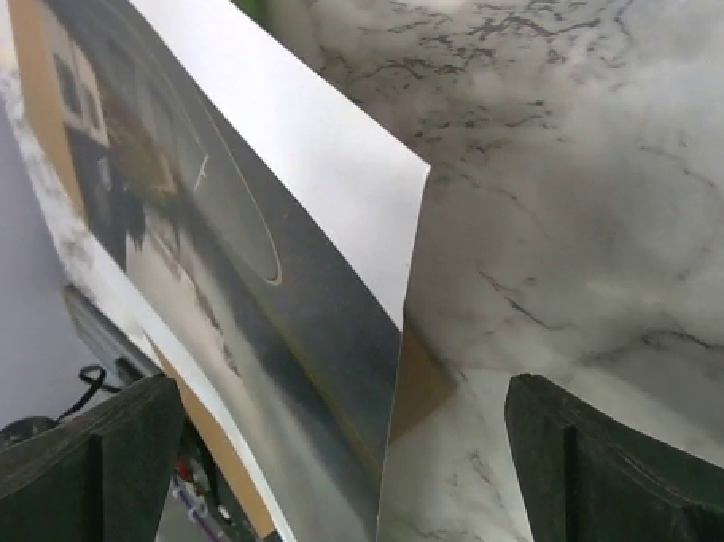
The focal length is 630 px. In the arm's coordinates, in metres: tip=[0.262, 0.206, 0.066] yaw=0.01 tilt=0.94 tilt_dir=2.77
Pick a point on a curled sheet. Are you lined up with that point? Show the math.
Curled sheet: pixel (121, 30)
Spot straight below the gripper: (493, 311)
Offset right in the picture: about -0.219 m
Offset up in the picture: about 0.051 m
Picture right, in the arm's axes = (cos(yaw), sin(yaw)) = (cos(0.01), sin(0.01)) = (1.000, 0.010)
Picture up, in the arm's axes = (-sin(yaw), cos(yaw)) = (-0.010, 1.000)
Move = offset right * picture right + offset up * picture up = -0.219 * (1.000, 0.010) + 0.051 * (-0.010, 1.000) = (-0.220, 0.049) m
Goal = tip + move = (0.262, 0.206) + (-0.220, 0.049) = (0.042, 0.255) m
Distance to move = sqrt((-0.220)^2 + 0.049^2) = 0.225 m
Lined up (within 0.02 m)? 0.225 >= 0.02, so no
